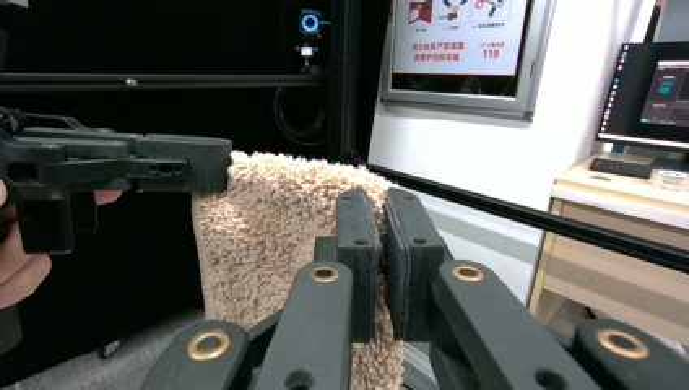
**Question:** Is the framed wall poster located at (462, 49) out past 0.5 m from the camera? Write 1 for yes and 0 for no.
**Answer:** 1

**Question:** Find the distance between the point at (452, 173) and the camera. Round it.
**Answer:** 1.4 m

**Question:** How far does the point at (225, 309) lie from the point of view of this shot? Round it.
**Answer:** 0.2 m

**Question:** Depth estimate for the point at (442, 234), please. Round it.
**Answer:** 1.5 m

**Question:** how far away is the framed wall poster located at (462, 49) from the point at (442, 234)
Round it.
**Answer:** 0.7 m

